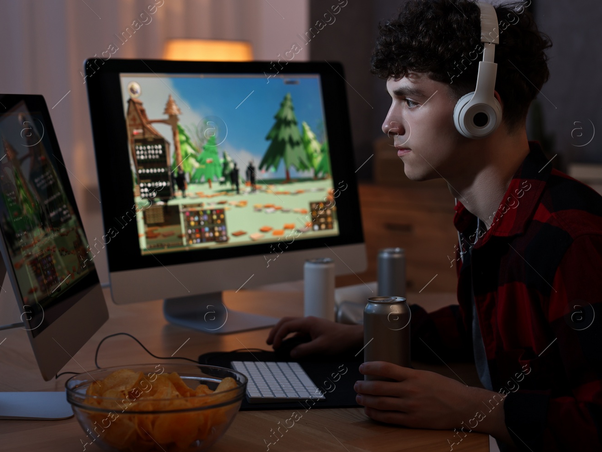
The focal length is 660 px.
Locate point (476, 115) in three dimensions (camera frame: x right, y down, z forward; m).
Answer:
(0.26, -0.16, 0.96)

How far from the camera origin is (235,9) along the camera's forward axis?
3.32m

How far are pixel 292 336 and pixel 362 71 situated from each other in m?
3.02

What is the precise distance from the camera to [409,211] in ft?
10.3

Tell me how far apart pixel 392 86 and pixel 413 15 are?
0.13 metres

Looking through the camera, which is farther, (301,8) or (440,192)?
(301,8)

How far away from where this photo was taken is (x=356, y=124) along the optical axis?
13.1 ft

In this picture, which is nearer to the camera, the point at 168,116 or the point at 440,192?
the point at 168,116

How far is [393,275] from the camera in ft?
4.67

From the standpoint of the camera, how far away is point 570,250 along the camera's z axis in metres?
0.83

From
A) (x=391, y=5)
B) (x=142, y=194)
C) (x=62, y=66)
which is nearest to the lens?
(x=142, y=194)

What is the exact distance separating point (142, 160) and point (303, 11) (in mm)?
2534

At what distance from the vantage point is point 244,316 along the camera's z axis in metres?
1.41

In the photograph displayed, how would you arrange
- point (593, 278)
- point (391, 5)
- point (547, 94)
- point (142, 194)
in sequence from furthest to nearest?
point (391, 5) → point (547, 94) → point (142, 194) → point (593, 278)

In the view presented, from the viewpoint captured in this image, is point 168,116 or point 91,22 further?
point 91,22

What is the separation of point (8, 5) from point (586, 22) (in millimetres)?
2514

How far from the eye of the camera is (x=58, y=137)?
8.93ft

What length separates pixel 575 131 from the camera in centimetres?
315

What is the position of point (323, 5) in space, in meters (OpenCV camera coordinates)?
(0.13, -1.25, 3.73)

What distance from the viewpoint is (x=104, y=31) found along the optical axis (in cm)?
285

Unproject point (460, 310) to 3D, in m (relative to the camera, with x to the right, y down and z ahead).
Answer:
(0.28, 0.15, 1.14)

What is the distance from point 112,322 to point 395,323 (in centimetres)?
78

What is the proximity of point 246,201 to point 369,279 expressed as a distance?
211 centimetres
